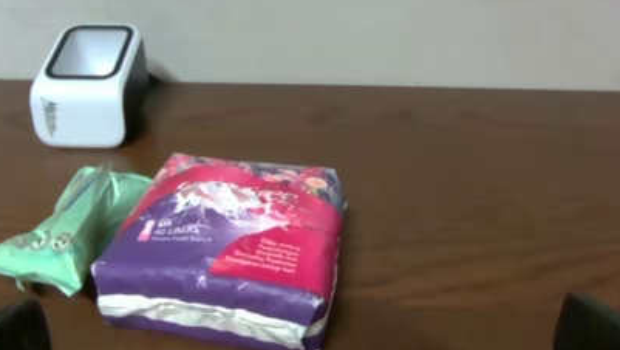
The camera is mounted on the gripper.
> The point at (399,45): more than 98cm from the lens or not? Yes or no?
No.
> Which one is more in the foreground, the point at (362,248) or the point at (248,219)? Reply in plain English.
For the point at (362,248) versus the point at (248,219), closer to the camera is the point at (248,219).
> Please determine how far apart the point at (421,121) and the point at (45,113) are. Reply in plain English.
The actual distance between the point at (421,121) and the point at (45,113) is close to 36.5cm.
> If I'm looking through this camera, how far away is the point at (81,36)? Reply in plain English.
Relative to the camera, the point at (81,36) sits at a depth of 49.1cm.
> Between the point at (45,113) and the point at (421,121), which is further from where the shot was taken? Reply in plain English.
Seen from the camera, of the point at (421,121) and the point at (45,113) the further one is the point at (421,121).
